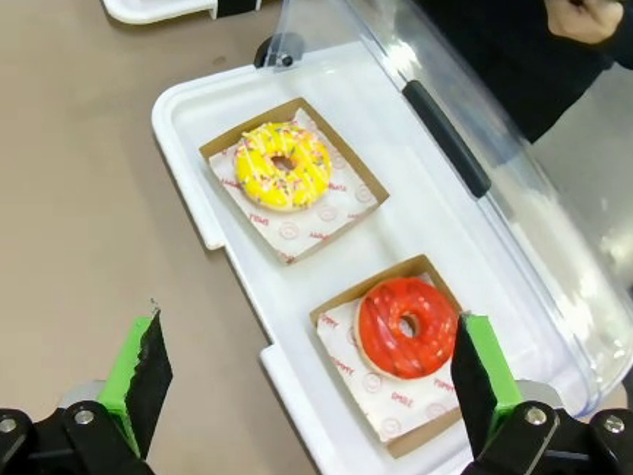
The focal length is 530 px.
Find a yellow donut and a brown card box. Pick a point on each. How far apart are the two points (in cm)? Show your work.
Yellow donut: at (279, 158), depth: about 51.0 cm
Brown card box: at (420, 265), depth: about 48.0 cm
Gap in the image plane: about 16.5 cm
Depth gap = 51.0 - 48.0 = 3.0 cm
Straight-line distance = sqrt(gap in the image plane^2 + depth gap^2) = sqrt(16.5^2 + 3.0^2) = 16.8 cm
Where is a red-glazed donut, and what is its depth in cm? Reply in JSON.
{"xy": [417, 355], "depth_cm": 43.2}
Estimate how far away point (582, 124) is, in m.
1.980
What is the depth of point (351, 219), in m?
0.505
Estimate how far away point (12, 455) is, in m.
0.078
